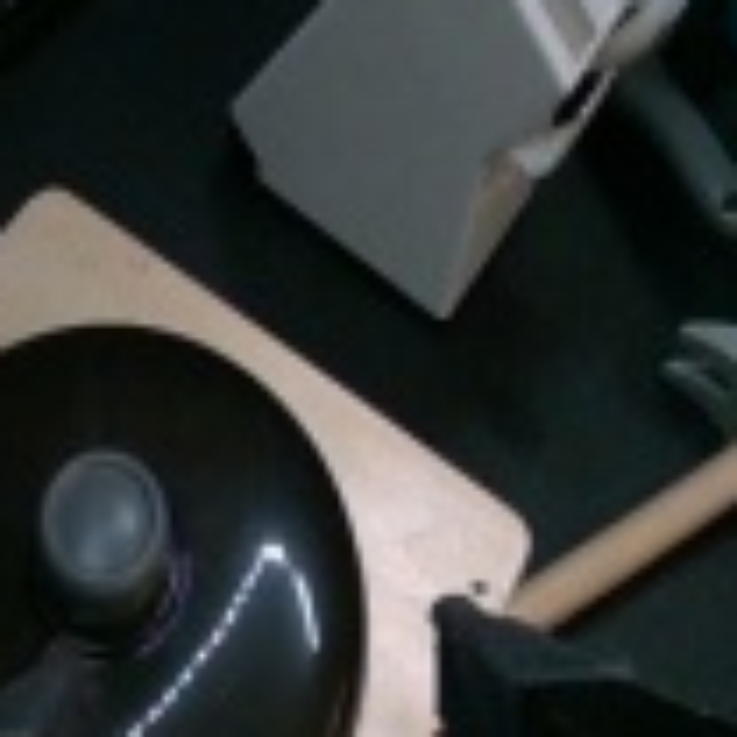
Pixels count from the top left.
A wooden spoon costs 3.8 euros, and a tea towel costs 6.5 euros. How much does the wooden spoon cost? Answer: The wooden spoon costs 3.8 euros.
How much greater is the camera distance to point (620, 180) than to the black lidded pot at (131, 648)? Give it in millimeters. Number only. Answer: 262
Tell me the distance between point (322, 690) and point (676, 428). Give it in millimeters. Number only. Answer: 238
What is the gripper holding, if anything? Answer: Nothing, as far as can be seen
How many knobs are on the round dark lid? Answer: There is one knob on the lid.
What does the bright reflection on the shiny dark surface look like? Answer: It is a bent white line that looks dotted along its longer side.
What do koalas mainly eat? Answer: Koalas mainly eat eucalyptus leaves.
